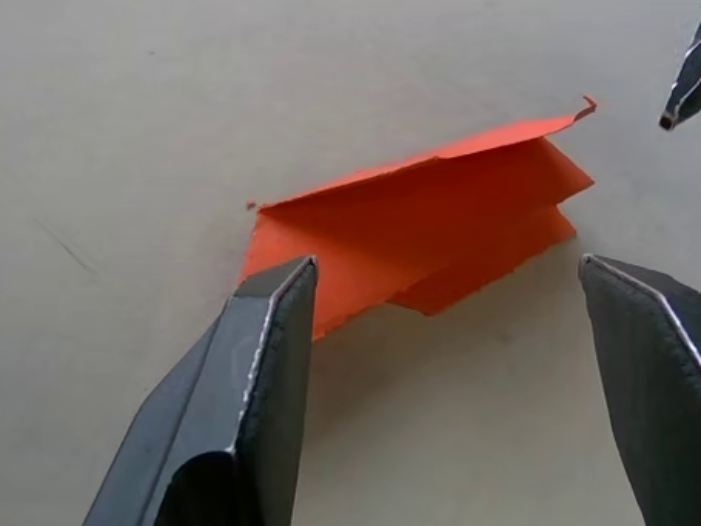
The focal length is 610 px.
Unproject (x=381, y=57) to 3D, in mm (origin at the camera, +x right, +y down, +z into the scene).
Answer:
(13, -85, 248)

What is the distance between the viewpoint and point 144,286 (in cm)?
16.9

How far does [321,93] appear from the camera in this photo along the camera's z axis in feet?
0.748

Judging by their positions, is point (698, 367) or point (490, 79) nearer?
point (698, 367)

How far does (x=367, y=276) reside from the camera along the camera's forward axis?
17.1cm

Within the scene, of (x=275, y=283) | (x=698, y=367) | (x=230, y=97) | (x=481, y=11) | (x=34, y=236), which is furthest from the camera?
(x=481, y=11)

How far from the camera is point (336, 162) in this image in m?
0.208

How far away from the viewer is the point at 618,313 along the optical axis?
0.274ft

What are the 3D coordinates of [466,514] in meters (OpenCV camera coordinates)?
(0.029, 0.062, 0.151)

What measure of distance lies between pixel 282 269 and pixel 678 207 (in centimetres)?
21.5

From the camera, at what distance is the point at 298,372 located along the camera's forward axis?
8.2 centimetres

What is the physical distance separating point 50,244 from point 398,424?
0.105 m

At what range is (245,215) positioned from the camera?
7.42 inches

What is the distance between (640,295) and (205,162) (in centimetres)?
15.0

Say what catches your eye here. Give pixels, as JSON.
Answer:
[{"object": "paper", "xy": [419, 233]}]

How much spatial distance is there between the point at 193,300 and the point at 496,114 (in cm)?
14.6

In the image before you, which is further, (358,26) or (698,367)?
(358,26)

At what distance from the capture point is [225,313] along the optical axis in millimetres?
77
